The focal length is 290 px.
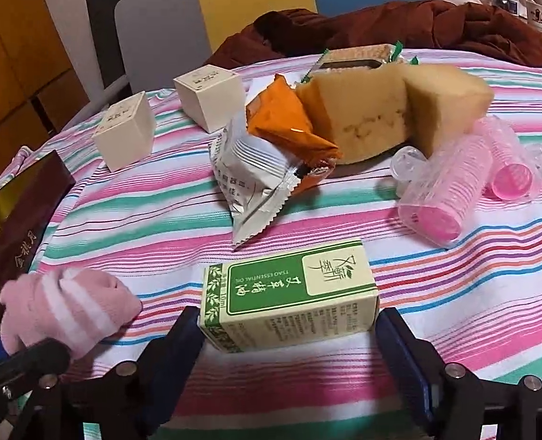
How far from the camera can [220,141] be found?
0.655 ft

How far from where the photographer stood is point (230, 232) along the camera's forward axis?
0.594 ft

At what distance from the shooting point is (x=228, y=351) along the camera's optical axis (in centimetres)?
12.2

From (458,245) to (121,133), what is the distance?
30.1 cm

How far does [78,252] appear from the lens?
0.671 feet

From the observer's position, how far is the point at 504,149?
0.134 m

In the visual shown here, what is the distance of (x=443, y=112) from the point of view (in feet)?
0.504

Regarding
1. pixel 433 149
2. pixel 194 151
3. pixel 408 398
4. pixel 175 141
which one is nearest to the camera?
pixel 408 398

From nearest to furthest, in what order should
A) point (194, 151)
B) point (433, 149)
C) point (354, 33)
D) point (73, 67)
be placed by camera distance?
point (433, 149) < point (194, 151) < point (354, 33) < point (73, 67)

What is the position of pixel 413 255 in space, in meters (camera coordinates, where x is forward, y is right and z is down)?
(0.139, 0.074, 0.019)

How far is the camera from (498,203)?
0.146m

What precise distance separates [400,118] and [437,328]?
138 millimetres

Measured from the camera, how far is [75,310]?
0.114m

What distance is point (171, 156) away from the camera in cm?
26.9

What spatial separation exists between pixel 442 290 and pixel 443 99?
117 millimetres

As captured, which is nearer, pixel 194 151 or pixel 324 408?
pixel 324 408

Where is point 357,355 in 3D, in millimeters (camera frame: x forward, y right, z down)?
(110, 36, 58)

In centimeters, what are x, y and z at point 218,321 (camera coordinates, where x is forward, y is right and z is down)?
(10.5, -2.0, 3.8)

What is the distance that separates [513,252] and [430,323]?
0.224ft

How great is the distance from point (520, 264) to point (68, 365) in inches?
9.17

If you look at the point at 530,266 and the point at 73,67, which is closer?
the point at 530,266

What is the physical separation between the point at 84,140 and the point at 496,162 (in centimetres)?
55.6

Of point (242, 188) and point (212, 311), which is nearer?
point (212, 311)
